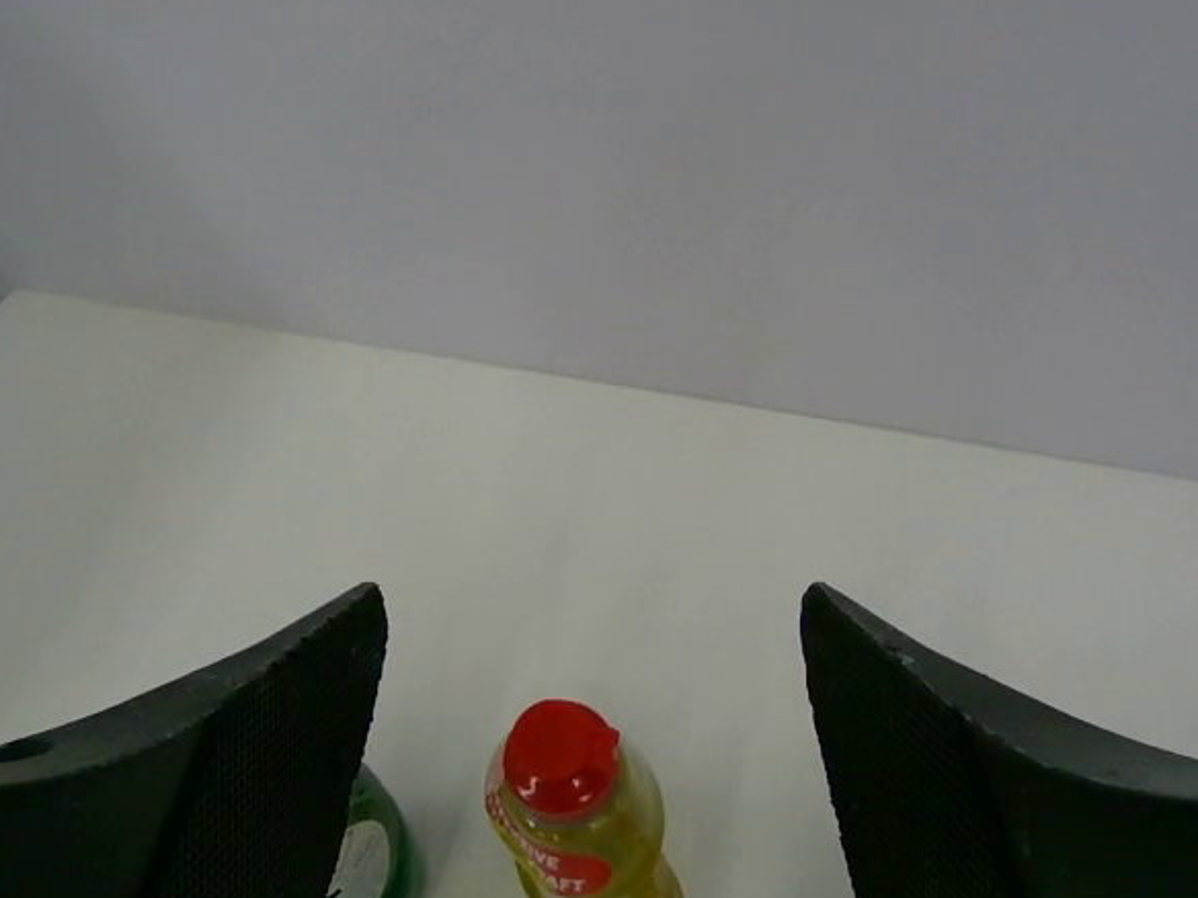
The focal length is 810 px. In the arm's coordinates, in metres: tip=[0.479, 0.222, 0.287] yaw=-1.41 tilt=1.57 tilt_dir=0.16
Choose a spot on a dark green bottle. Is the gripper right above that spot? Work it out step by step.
Dark green bottle: pixel (376, 888)
Where the gripper would land: (609, 740)
Error right in the picture ≈ -0.097 m
Error up in the picture ≈ 0.001 m
Picture right, in the arm's axes = (cos(yaw), sin(yaw)) = (cos(-1.41), sin(-1.41)) = (0.160, -0.987)
Picture up, in the arm's axes = (-sin(yaw), cos(yaw)) = (0.987, 0.160)
Move = error right × picture right + error up × picture up = -0.097 × (0.160, -0.987) + 0.001 × (0.987, 0.160) = (-0.015, 0.096) m
Target = tip + move = (0.479, 0.222) + (-0.015, 0.096) = (0.464, 0.318) m
Distance to move = √((-0.015)² + 0.096²) = 0.097 m
Lined up (within 0.02 m)? 0.097 ≥ 0.02, so no
